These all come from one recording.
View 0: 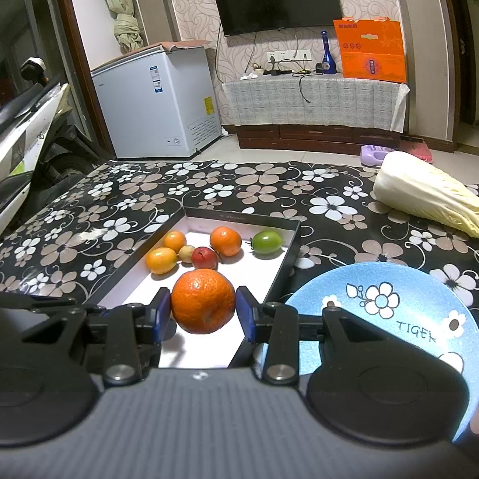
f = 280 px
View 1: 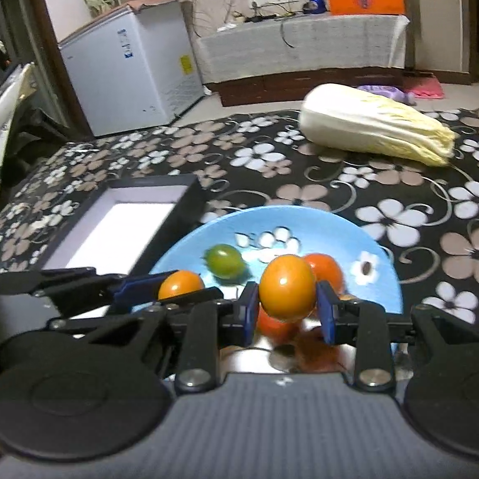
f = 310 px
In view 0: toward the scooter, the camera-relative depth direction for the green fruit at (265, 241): farther
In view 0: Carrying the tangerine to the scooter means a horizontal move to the left in the frame.
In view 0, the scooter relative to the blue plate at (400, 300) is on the left.
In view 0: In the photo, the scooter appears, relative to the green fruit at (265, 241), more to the left.
